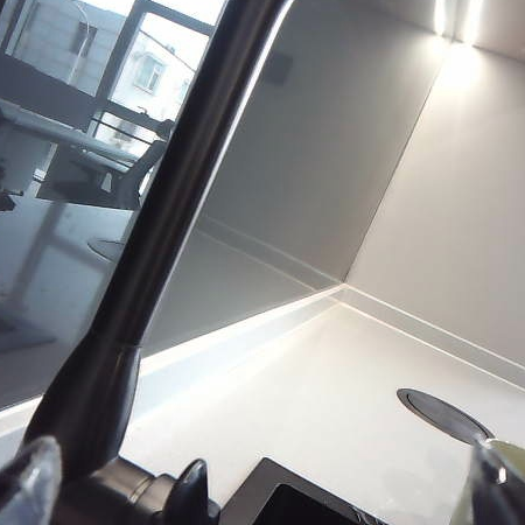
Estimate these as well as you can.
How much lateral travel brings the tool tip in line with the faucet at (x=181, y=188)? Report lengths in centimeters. 4.6 left
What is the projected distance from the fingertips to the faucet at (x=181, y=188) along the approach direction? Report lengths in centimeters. 13.7
